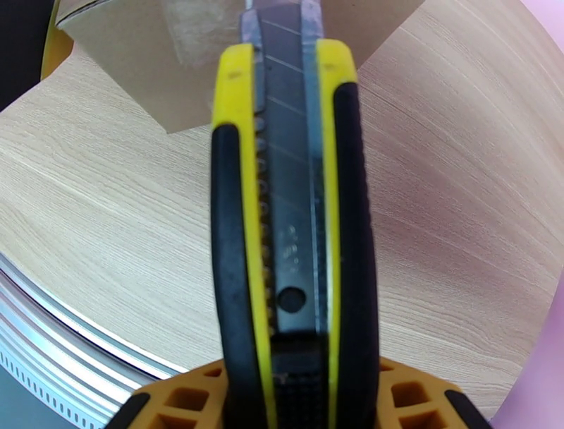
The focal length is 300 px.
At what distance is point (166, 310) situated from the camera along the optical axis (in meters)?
0.217

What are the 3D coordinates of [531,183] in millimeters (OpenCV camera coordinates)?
(306, -49, 275)

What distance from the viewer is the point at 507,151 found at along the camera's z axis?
26.4 cm

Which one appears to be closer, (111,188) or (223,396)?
(223,396)

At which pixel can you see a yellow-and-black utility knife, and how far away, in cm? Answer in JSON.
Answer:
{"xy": [290, 212], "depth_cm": 5.8}

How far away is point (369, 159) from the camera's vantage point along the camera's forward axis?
23.6cm

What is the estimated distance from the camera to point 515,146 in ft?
0.874

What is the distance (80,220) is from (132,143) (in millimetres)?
80

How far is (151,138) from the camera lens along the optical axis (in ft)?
0.678

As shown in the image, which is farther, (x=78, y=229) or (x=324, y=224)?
(x=78, y=229)

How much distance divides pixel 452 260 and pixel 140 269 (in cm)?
28.3

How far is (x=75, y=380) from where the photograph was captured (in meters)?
0.203

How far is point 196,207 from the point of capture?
216mm

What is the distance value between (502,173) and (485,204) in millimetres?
49

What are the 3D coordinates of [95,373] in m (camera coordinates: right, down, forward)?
(-0.193, 0.149, 0.209)

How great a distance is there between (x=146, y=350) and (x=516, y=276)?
1.357 ft

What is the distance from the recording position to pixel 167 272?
0.708 ft

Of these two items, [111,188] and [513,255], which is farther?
[513,255]
